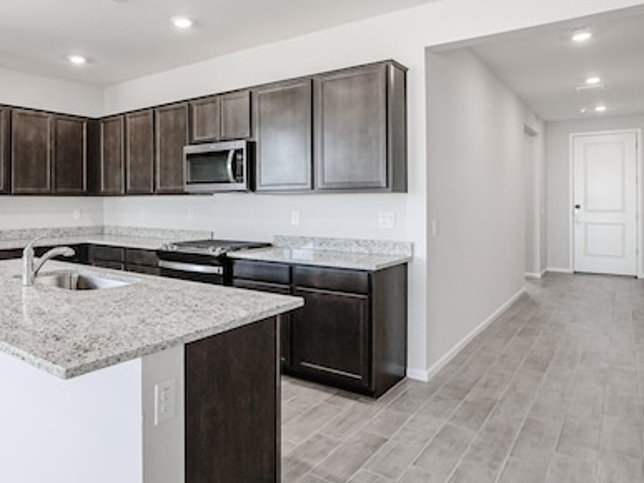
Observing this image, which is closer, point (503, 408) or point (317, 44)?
point (503, 408)

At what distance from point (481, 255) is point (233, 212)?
7.83 ft

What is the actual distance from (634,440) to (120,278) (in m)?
2.83

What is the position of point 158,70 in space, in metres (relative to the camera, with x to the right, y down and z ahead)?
(-1.70, -1.77, 4.95)

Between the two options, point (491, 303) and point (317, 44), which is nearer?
point (317, 44)

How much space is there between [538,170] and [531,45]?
4.33 meters

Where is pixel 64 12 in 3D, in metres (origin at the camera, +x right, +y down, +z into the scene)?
(-1.84, -1.63, 3.30)

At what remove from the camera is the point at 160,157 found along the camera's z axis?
463 cm

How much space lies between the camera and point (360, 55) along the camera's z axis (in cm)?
378

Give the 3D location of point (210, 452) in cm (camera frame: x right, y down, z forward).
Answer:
(-39, 72, 173)

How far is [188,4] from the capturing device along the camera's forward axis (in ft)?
10.7

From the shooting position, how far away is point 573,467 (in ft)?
8.62

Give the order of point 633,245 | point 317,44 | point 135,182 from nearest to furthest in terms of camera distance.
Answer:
1. point 317,44
2. point 135,182
3. point 633,245

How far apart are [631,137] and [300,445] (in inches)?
310

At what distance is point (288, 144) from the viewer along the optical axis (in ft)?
12.3

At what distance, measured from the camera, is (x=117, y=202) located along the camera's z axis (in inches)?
221

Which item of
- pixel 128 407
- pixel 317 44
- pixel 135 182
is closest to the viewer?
pixel 128 407

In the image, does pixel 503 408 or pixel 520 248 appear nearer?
pixel 503 408

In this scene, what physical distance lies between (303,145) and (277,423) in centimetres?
216

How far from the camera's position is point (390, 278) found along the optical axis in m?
3.42

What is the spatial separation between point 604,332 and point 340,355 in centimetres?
308

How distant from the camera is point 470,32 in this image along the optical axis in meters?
3.35

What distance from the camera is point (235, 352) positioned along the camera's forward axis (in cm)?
182
